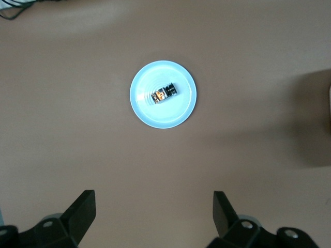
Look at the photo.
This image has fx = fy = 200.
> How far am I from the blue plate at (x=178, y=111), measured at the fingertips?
about 418 mm
